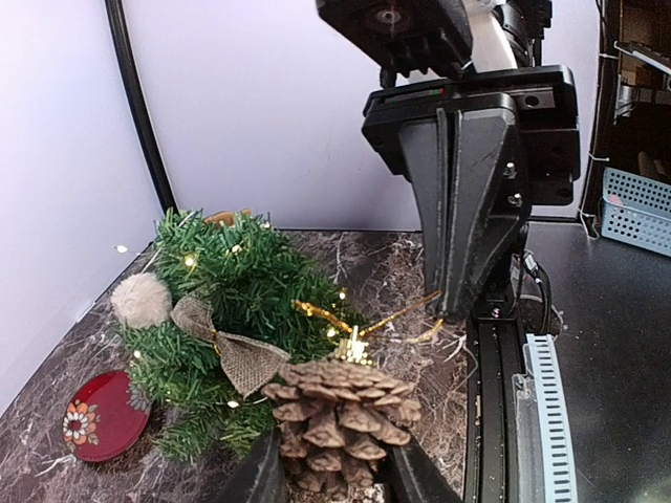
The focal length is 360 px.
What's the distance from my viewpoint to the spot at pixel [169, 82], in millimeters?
Maybe 718 millimeters.
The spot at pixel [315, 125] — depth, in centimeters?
Its depth is about 70.1 centimeters.
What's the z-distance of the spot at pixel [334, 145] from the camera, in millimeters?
Somewhere near 715 millimeters.
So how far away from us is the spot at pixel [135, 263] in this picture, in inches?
Estimated at 29.9 inches.
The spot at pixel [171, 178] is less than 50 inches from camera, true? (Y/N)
Y
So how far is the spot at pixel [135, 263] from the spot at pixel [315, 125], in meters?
Best guess: 0.511 meters.
